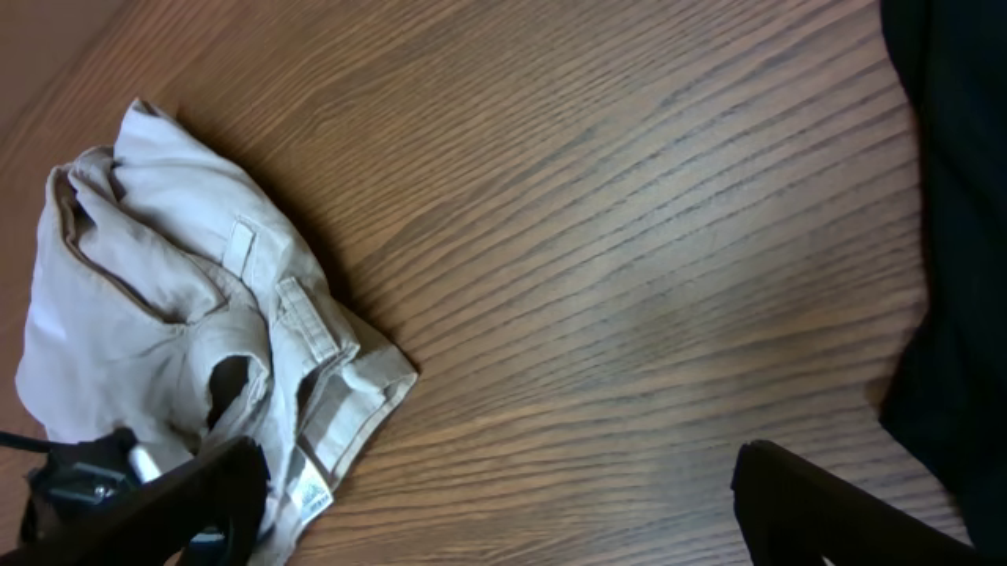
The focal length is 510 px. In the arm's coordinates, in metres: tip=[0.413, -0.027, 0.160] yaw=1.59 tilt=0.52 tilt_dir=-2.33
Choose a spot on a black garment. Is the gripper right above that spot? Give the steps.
Black garment: pixel (946, 33)
Going straight down, the gripper lands at: (630, 328)
Offset right in the image ≈ 0.109 m
Offset up in the image ≈ 0.116 m
Image right, in the arm's axes = (cos(yaw), sin(yaw)) = (cos(1.59), sin(1.59)) = (-0.019, 1.000)
Image up, in the arm's axes = (-sin(yaw), cos(yaw)) = (-1.000, -0.019)
Move = offset right × image right + offset up × image up = 0.109 × (-0.019, 1.000) + 0.116 × (-1.000, -0.019) = (-0.118, 0.107) m
Target = tip + move = (0.413, -0.027) + (-0.118, 0.107) = (0.295, 0.080) m
Length of the move = √((-0.118)² + 0.107²) = 0.159 m
Lined up (within 0.02 m)? 0.159 ≥ 0.02, so no
